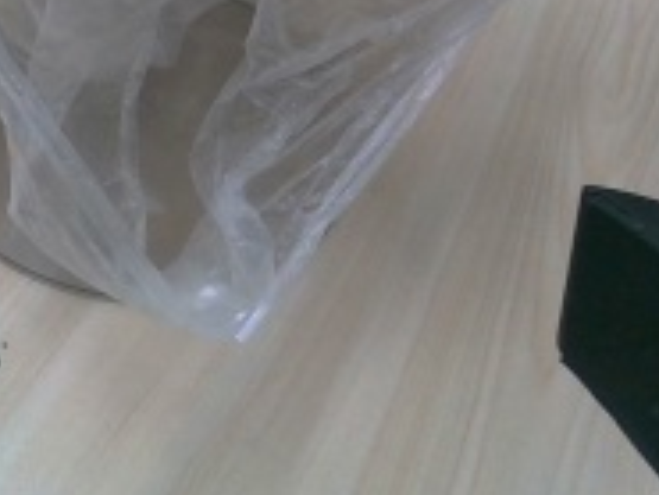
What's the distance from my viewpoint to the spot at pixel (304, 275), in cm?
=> It's roughly 23.2 cm from the lens.
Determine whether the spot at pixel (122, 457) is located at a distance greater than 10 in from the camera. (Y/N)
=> N
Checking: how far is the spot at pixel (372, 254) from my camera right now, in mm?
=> 244 mm, roughly.
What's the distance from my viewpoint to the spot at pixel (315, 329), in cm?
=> It's roughly 22.4 cm from the lens.
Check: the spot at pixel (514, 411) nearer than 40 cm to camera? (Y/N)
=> Y
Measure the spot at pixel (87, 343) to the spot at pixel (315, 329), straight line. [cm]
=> My estimate is 6.4 cm.
